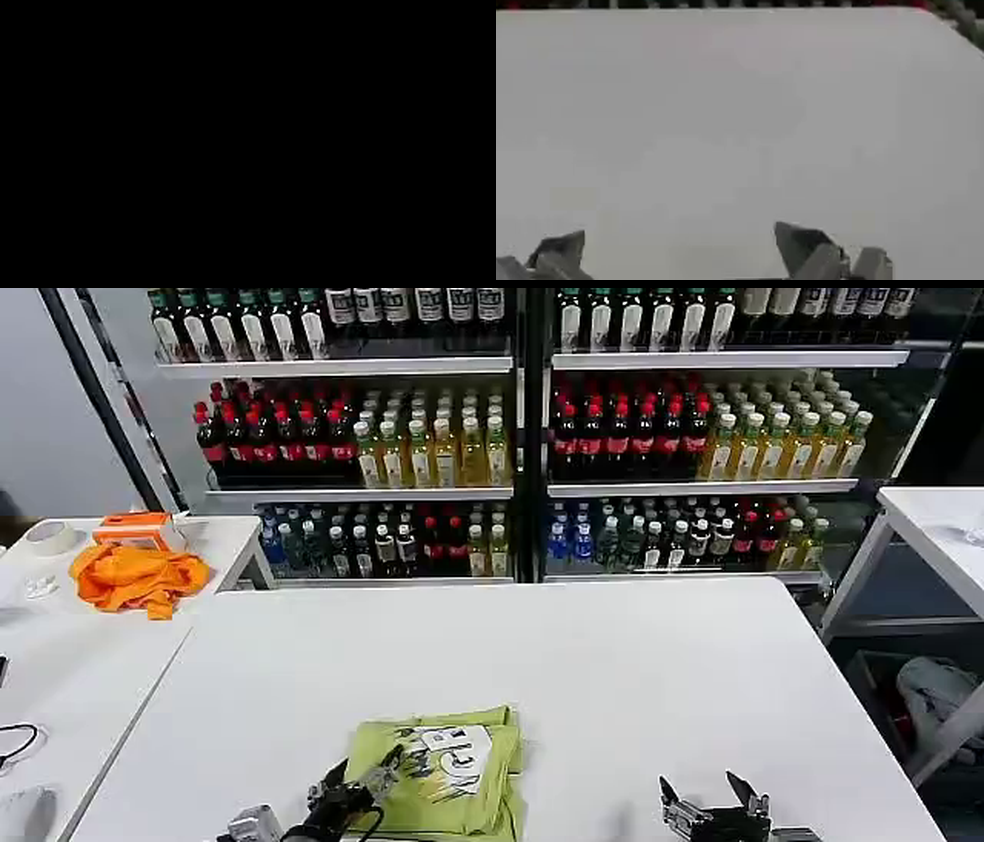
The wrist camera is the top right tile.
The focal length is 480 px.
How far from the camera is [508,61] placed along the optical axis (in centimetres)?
47.9

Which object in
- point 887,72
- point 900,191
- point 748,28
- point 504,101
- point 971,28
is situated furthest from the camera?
point 971,28

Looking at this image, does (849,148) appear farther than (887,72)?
No

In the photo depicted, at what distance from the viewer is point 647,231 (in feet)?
0.979

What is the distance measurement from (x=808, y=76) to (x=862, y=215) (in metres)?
0.199

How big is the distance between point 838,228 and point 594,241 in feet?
0.504

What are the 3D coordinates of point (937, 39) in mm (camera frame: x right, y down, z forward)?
(224, -116, 591)

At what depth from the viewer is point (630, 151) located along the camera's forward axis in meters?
0.367

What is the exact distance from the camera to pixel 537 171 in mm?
336

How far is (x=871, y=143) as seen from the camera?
1.315 feet

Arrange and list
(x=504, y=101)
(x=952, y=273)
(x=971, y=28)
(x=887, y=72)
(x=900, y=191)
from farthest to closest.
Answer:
1. (x=971, y=28)
2. (x=887, y=72)
3. (x=504, y=101)
4. (x=900, y=191)
5. (x=952, y=273)

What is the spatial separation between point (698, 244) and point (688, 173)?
7.0 centimetres

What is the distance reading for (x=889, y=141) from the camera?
40.7 centimetres

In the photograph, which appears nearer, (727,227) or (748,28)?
(727,227)

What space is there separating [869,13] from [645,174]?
431 mm

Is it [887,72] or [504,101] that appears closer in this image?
[504,101]

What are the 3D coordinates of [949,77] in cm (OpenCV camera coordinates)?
(20.6, -6.2, 51.1)

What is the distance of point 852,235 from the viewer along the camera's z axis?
0.313m

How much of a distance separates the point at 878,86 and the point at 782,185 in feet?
0.620

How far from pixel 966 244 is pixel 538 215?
0.270 meters

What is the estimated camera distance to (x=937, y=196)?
1.157 ft

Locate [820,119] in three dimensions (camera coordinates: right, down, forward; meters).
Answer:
(0.067, -0.018, 0.427)

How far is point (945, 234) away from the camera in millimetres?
323
